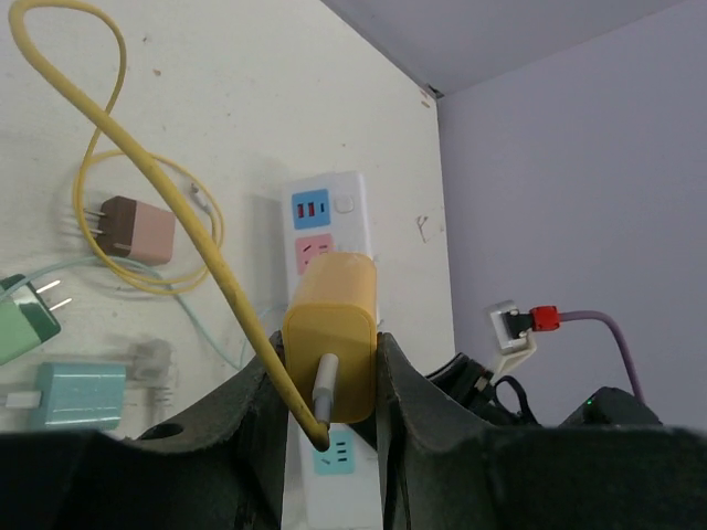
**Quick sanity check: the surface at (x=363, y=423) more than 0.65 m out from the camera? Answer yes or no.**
no

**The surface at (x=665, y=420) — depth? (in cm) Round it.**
roughly 61 cm

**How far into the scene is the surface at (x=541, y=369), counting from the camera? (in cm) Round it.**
roughly 71 cm

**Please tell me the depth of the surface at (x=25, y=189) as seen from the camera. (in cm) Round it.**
roughly 27 cm

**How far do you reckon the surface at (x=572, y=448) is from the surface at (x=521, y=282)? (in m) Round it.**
roughly 0.76 m

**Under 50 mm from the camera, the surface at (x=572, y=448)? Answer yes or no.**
yes

